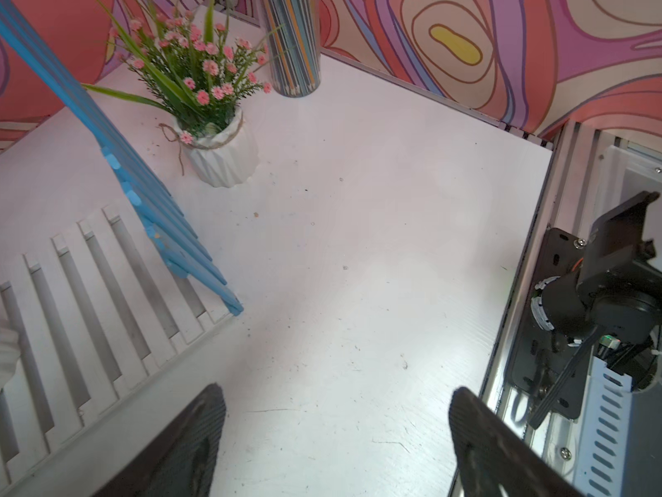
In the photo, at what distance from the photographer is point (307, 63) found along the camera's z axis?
0.419 meters

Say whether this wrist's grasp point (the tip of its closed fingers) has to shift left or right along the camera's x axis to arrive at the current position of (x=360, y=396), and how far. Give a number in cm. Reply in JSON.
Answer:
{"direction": "right", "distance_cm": 2.9}

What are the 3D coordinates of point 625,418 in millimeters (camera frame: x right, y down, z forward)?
(292, 158, 275)

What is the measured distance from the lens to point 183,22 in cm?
27.6

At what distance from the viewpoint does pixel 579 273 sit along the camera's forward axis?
0.259 metres

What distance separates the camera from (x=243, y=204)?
0.373 m

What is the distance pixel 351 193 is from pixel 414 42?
30.1cm

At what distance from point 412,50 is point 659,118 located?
0.366 metres

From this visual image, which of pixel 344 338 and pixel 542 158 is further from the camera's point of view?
pixel 542 158

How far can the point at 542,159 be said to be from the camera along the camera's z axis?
406 mm

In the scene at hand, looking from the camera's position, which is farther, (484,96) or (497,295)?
(484,96)

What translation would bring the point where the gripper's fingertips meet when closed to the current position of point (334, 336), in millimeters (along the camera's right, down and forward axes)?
(4, 41, 213)

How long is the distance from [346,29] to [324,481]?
0.648 metres

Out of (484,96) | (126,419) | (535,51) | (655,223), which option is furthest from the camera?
(484,96)

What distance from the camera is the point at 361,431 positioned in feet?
0.898

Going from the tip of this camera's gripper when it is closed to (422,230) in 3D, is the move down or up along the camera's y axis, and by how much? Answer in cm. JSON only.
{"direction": "up", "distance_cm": 7.1}

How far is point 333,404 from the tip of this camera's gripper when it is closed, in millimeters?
211

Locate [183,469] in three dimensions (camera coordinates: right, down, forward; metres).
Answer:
(-0.040, 0.056, 0.076)

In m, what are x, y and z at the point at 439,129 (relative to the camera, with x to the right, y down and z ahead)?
(0.168, -0.172, 0.427)

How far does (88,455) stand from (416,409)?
317 mm

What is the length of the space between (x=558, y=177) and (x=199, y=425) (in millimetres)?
499

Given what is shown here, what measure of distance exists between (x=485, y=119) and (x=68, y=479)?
688 millimetres

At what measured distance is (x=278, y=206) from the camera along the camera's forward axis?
37.3 cm

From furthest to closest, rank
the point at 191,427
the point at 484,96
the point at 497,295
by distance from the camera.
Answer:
the point at 484,96, the point at 497,295, the point at 191,427

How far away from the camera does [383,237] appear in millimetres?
355

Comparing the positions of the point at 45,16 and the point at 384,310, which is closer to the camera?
the point at 384,310

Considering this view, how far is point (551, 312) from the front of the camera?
0.286 m
